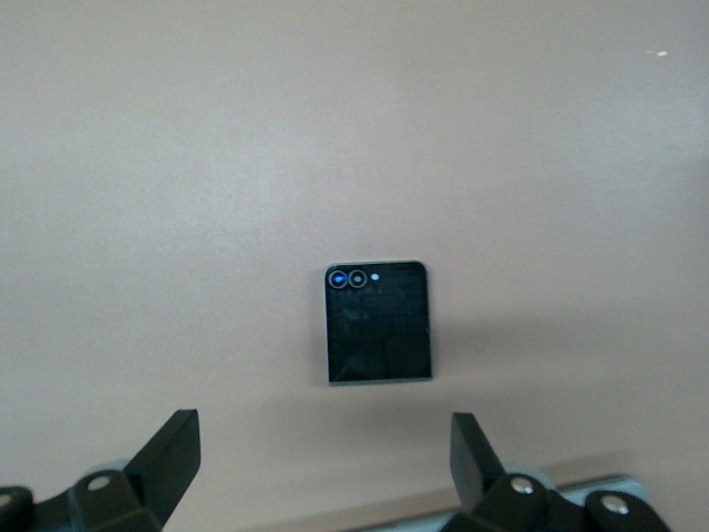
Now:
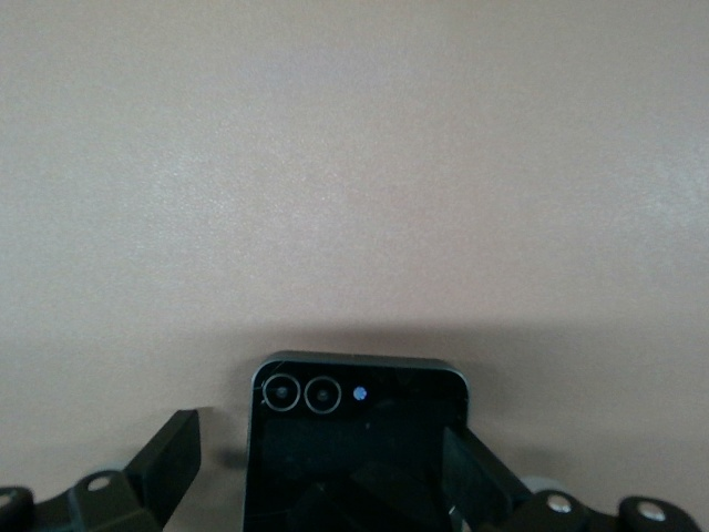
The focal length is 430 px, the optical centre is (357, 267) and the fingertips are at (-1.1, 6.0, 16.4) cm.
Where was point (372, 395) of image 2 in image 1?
[381, 277]
